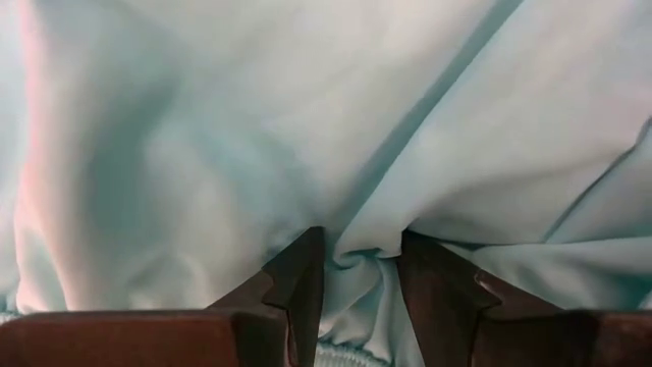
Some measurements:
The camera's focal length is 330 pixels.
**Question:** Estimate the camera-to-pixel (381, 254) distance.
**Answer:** ~10.3 centimetres

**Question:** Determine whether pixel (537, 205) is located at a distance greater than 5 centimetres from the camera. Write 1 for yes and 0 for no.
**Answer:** 1

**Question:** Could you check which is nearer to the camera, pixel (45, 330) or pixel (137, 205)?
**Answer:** pixel (45, 330)

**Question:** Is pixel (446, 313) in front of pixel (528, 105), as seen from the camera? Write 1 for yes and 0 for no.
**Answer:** 1

